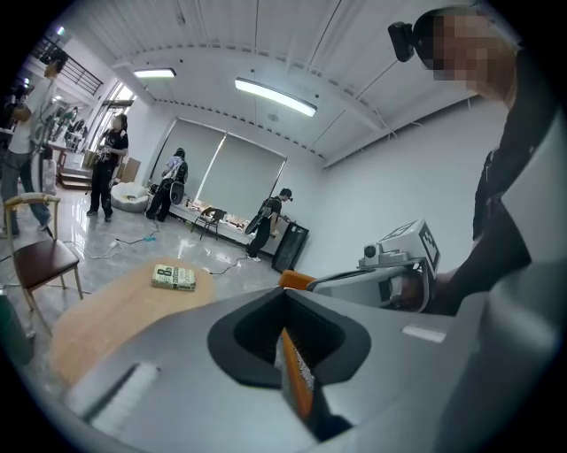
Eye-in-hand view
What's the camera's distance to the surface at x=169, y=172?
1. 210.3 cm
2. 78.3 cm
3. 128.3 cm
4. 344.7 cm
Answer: 1
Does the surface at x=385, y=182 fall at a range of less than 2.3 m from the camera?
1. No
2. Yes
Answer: 2
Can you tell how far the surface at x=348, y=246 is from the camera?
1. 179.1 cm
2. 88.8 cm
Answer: 1
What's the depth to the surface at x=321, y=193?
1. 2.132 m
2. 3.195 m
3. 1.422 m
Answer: 2
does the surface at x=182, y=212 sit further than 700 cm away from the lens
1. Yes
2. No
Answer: 2
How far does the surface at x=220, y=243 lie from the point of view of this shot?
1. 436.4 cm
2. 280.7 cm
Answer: 2
